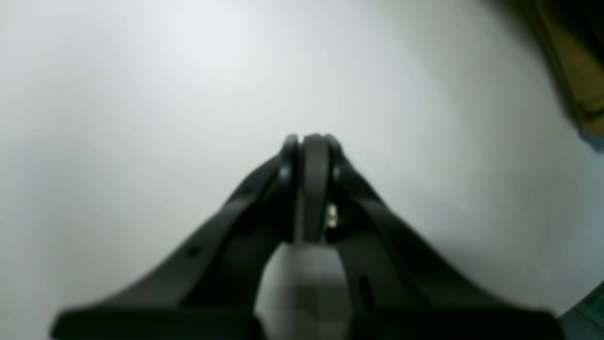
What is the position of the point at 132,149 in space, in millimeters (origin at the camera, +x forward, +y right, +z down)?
(116, -79, -11)

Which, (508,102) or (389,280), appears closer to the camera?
(389,280)

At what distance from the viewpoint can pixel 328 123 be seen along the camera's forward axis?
0.381ft

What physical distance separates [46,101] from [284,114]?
0.345ft

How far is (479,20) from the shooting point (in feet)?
0.369

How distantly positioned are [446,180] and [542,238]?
0.211 feet

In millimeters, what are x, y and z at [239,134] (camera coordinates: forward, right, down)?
(116, -31, -17)

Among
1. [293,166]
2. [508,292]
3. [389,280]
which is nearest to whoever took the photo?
[389,280]

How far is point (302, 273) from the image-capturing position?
128 mm

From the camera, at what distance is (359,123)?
0.383ft

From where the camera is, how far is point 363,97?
115 mm

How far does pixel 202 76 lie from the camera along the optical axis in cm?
11.1

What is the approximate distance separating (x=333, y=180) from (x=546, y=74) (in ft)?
0.378

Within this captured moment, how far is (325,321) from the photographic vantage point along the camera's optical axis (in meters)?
0.134

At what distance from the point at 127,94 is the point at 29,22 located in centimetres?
4.7

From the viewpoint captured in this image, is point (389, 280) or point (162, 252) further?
point (162, 252)

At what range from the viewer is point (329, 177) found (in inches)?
3.81

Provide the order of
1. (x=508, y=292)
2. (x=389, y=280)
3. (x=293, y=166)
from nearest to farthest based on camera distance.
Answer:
(x=389, y=280), (x=293, y=166), (x=508, y=292)

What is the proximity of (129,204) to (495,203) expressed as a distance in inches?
7.01

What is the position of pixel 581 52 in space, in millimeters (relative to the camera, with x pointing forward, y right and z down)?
(107, 118, -52)

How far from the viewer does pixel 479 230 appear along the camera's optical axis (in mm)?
129

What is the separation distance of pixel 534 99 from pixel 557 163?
34mm

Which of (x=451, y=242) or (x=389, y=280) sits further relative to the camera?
(x=451, y=242)
